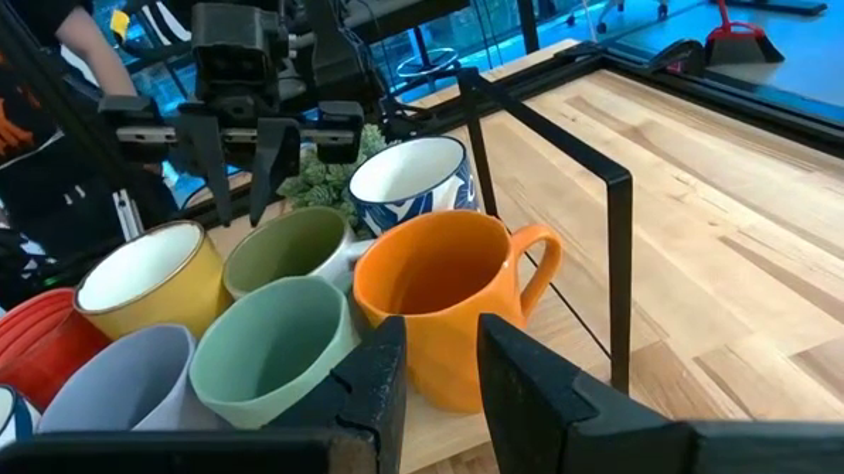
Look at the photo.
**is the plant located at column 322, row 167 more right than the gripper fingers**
No

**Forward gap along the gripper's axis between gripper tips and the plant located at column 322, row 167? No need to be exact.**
13in

